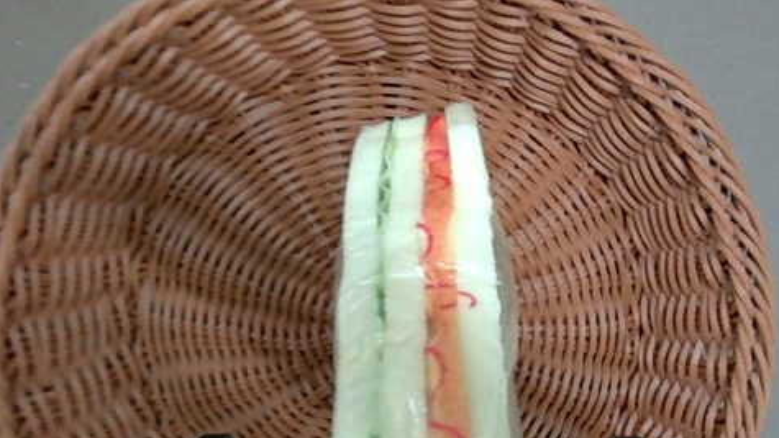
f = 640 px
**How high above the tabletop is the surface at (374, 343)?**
10.4 centimeters

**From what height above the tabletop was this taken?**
28.3 centimeters

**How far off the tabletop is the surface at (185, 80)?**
3.5 centimeters

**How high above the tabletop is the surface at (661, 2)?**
0.0 centimeters

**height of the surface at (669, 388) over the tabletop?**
3.0 centimeters

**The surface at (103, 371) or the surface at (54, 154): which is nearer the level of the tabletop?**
the surface at (103, 371)

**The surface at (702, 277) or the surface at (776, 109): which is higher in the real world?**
the surface at (702, 277)

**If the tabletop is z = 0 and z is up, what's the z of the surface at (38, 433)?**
4.6 centimeters

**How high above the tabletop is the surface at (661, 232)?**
2.9 centimeters

